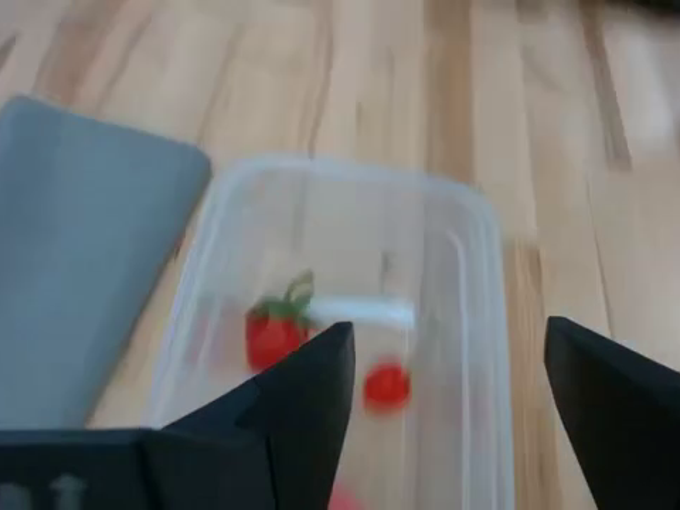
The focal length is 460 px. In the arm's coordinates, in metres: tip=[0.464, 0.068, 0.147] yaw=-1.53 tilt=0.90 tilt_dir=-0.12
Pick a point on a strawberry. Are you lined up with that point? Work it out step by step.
Strawberry: pixel (276, 335)
Where the gripper would land if lowered straight down: (371, 439)
Offset right in the picture ≈ -0.050 m
Offset up in the picture ≈ 0.040 m
Picture right, in the arm's axes = (cos(yaw), sin(yaw)) = (cos(-1.53), sin(-1.53)) = (0.041, -0.999)
Picture up, in the arm's axes = (-sin(yaw), cos(yaw)) = (0.999, 0.041)
Move = offset right × picture right + offset up × picture up = -0.050 × (0.041, -0.999) + 0.040 × (0.999, 0.041) = (0.038, 0.052) m
New position = tip + move = (0.464, 0.068) + (0.038, 0.052) = (0.502, 0.120) m
Distance to move = √(0.038² + 0.052²) = 0.064 m
Lined up (within 0.02 m)? 0.064 ≥ 0.02, so no
